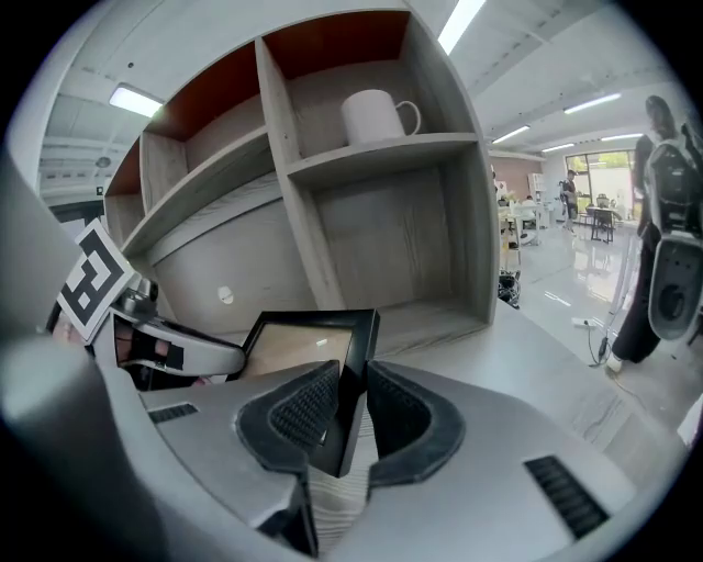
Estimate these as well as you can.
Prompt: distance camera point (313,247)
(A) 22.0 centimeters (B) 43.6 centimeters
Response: A

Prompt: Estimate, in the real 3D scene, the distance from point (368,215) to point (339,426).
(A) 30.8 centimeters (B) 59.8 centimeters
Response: A

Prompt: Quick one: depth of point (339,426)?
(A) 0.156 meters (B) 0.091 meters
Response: B

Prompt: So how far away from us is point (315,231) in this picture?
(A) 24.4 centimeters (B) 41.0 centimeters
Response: A

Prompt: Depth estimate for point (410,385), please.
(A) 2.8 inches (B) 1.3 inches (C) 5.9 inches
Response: A

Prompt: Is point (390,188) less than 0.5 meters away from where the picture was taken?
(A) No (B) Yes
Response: B

